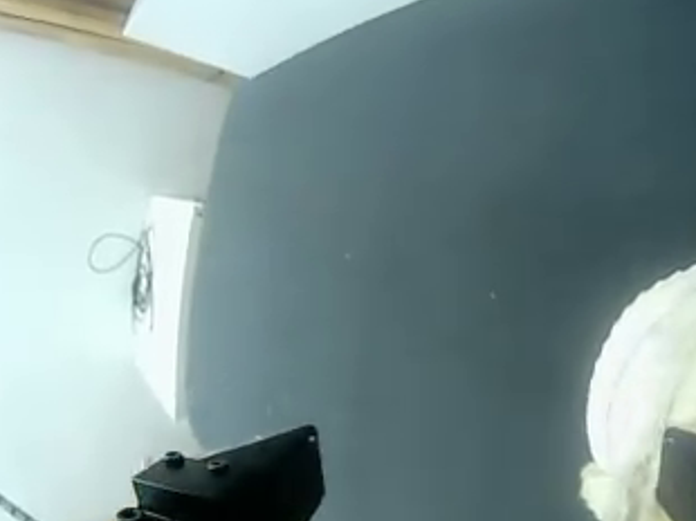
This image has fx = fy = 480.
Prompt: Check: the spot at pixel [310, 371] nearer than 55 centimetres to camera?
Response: Yep.

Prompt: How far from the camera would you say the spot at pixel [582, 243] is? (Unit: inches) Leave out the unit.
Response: 6.8

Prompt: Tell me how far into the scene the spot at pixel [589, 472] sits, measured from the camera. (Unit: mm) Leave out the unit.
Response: 157

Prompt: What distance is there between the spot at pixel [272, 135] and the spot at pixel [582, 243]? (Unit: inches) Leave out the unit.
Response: 11.4

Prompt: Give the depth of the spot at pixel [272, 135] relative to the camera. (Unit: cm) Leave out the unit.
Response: 39.5

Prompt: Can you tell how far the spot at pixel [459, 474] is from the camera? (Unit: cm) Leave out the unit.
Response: 20.9

